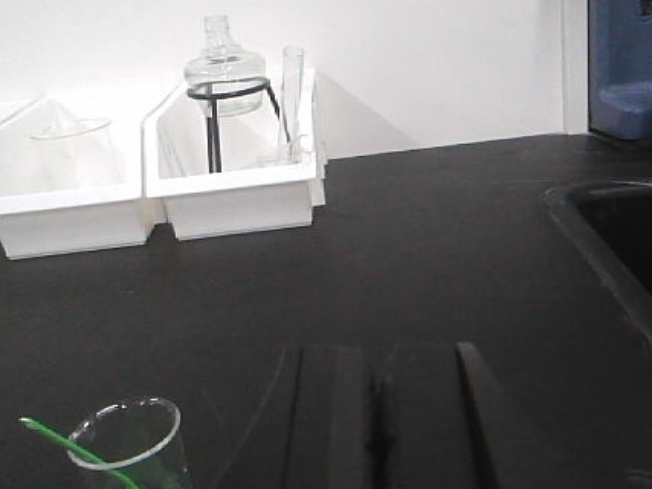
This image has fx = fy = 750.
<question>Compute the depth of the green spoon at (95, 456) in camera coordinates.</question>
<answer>Approx. 14.5 in</answer>
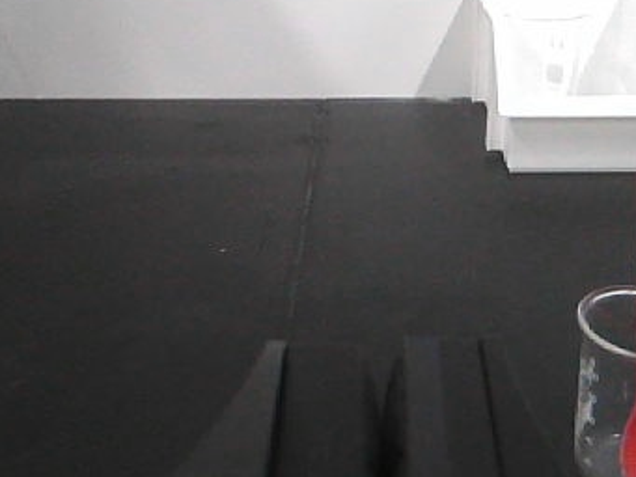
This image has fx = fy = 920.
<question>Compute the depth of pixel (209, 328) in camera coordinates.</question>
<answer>Approx. 19.5 in</answer>
